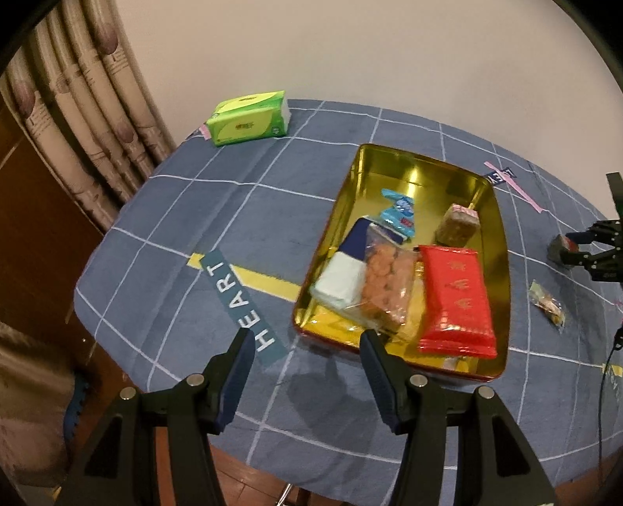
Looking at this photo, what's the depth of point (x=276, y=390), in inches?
7
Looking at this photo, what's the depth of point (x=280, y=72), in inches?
17
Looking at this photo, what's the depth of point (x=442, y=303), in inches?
6
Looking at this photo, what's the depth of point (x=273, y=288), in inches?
9
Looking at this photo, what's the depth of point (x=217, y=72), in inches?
18
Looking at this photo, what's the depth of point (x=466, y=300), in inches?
6
